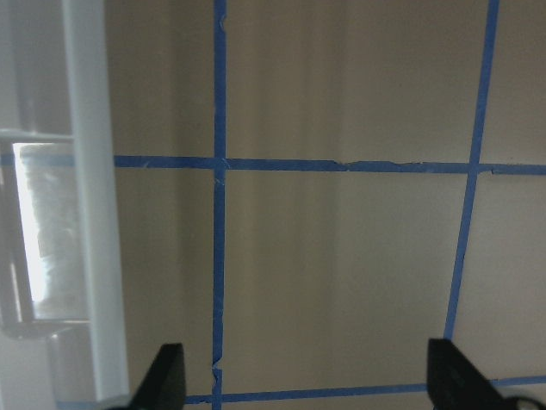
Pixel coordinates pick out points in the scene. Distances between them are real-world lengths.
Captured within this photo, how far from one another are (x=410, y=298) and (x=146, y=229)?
269 mm

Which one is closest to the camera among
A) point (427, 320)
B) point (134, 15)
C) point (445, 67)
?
point (134, 15)

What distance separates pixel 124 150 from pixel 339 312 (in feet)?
0.84

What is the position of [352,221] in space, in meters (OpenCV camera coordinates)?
(0.076, 0.016, 0.382)

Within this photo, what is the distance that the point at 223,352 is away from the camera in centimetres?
39.9

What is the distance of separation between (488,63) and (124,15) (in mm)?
316

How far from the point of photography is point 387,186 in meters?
0.38

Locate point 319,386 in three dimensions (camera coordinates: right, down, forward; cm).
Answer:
(4.9, 19.1, 42.2)

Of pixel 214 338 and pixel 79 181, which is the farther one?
pixel 214 338

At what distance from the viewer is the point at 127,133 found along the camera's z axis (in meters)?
0.34

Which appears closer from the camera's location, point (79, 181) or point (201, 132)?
point (79, 181)

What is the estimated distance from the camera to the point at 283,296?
0.39 m

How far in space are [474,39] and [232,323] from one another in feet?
1.13

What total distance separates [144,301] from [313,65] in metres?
0.26

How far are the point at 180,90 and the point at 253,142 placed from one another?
2.96 inches

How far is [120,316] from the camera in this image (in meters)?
0.17

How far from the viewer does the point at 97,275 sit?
6.34 inches

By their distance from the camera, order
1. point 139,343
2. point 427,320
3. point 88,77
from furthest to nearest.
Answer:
1. point 427,320
2. point 139,343
3. point 88,77

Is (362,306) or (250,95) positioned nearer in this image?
(250,95)

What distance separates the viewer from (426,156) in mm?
375

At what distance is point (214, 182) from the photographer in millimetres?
357

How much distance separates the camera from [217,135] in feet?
1.14

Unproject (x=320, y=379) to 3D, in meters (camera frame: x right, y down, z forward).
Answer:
(0.050, 0.183, 0.420)
